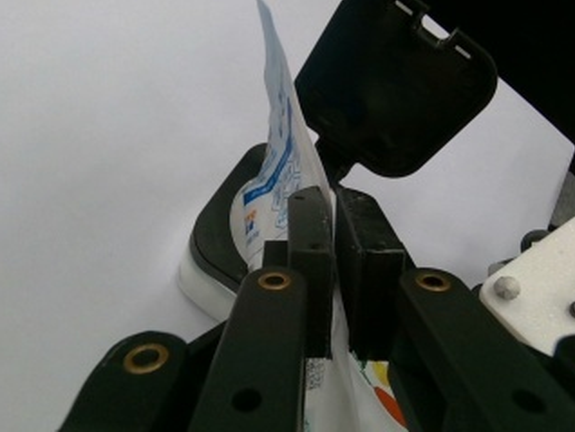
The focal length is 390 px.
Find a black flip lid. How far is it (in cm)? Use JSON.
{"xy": [395, 84], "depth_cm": 16.8}
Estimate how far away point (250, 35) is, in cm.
33.4
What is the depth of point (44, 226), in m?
0.22
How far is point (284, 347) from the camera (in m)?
0.06
